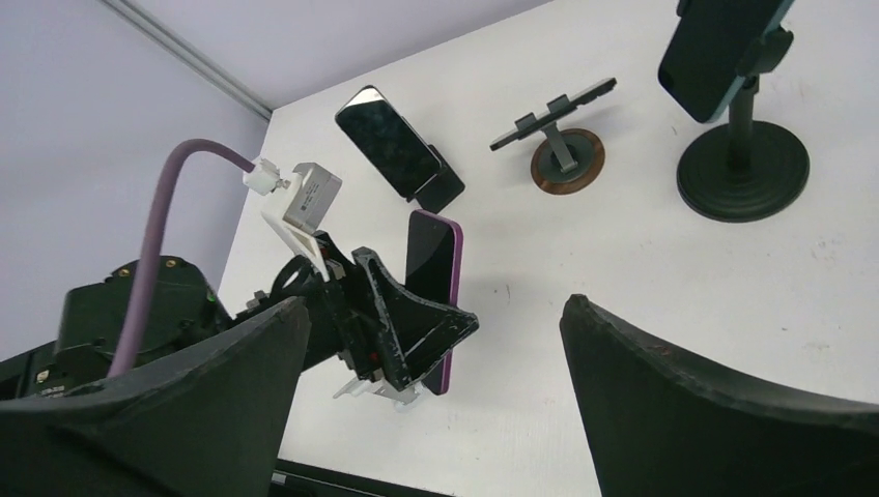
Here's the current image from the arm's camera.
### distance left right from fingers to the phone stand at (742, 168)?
Looks like 30.1 cm right.

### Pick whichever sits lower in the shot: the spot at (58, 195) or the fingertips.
The fingertips are lower in the shot.

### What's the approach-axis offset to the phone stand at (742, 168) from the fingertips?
About 26.3 cm, forward only.

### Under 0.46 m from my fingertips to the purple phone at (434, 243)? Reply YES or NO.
YES

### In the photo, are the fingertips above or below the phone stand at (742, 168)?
In the photo, the fingertips are below the phone stand at (742, 168).

